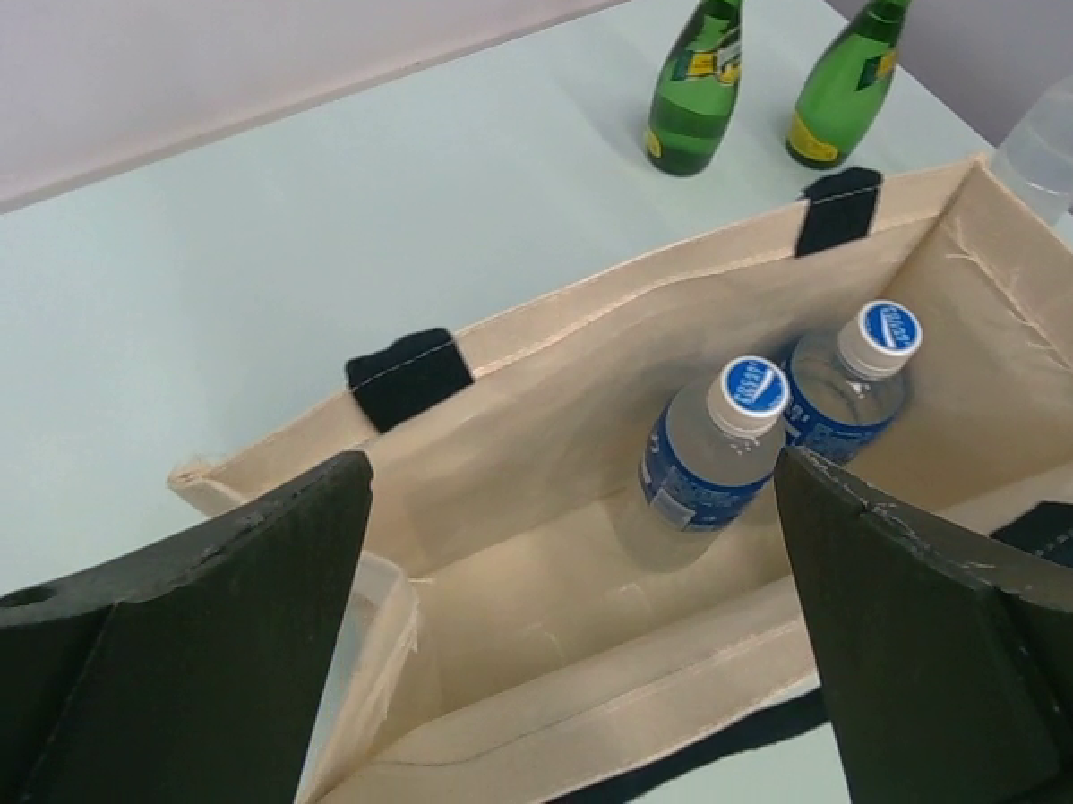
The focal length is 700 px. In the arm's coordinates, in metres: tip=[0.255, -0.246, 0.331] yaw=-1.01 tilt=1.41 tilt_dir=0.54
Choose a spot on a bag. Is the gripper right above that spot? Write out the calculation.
Bag: pixel (515, 504)
Going straight down, the gripper lands at: (531, 668)
Offset right in the picture ≈ -0.014 m
Offset up in the picture ≈ 0.085 m
Picture right, in the arm's axes = (cos(yaw), sin(yaw)) = (cos(-1.01), sin(-1.01)) = (0.532, -0.847)
Picture up, in the arm's axes = (-sin(yaw), cos(yaw)) = (0.847, 0.532)
Move = offset right × picture right + offset up × picture up = -0.014 × (0.532, -0.847) + 0.085 × (0.847, 0.532) = (0.065, 0.057) m
Goal = tip + move = (0.255, -0.246) + (0.065, 0.057) = (0.320, -0.189) m
Length of the move = √(0.065² + 0.057²) = 0.086 m
Lined up (within 0.02 m)? 0.086 ≥ 0.02, so no
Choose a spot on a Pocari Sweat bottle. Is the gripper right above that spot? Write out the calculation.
Pocari Sweat bottle: pixel (713, 444)
Going straight down, the gripper lands at: (531, 668)
Offset right in the picture ≈ 0.076 m
Offset up in the picture ≈ 0.075 m
Picture right, in the arm's axes = (cos(yaw), sin(yaw)) = (cos(-1.01), sin(-1.01)) = (0.532, -0.847)
Picture up, in the arm's axes = (-sin(yaw), cos(yaw)) = (0.847, 0.532)
Move = offset right × picture right + offset up × picture up = 0.076 × (0.532, -0.847) + 0.075 × (0.847, 0.532) = (0.104, -0.024) m
Goal = tip + move = (0.255, -0.246) + (0.104, -0.024) = (0.359, -0.270) m
Length of the move = √(0.104² + (-0.024)²) = 0.107 m
Lined up (within 0.02 m)? 0.107 ≥ 0.02, so no
